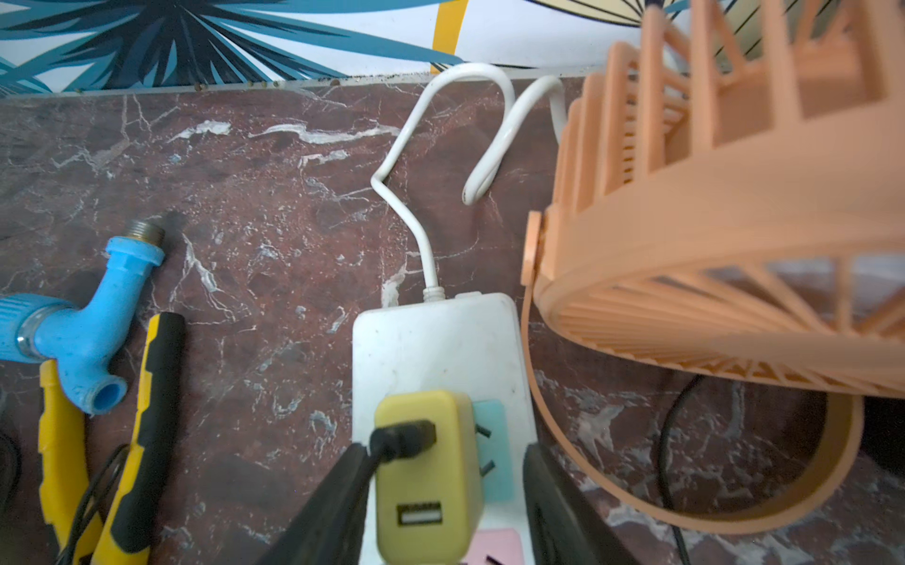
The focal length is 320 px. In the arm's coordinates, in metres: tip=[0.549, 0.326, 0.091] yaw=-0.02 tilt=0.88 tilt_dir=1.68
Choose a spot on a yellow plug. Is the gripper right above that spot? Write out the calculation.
Yellow plug: pixel (429, 487)
Going straight down, the gripper lands at: (446, 460)
Gap right in the picture ~ -0.004 m
Gap up in the picture ~ -0.005 m
Picture right, in the arm's axes = (cos(yaw), sin(yaw)) = (cos(-0.02), sin(-0.02)) = (1.000, -0.020)
Picture up, in the arm's axes = (-sin(yaw), cos(yaw)) = (0.020, 1.000)
Move = gap right * picture right + gap up * picture up = -0.004 * (1.000, -0.020) + (-0.005) * (0.020, 1.000) = (-0.004, -0.005) m
Target = tip + move = (0.549, 0.326) + (-0.004, -0.005) = (0.545, 0.321) m
Distance to move = sqrt((-0.004)**2 + (-0.005)**2) = 0.006 m
Lined up (within 0.02 m)? 0.006 < 0.02, so yes
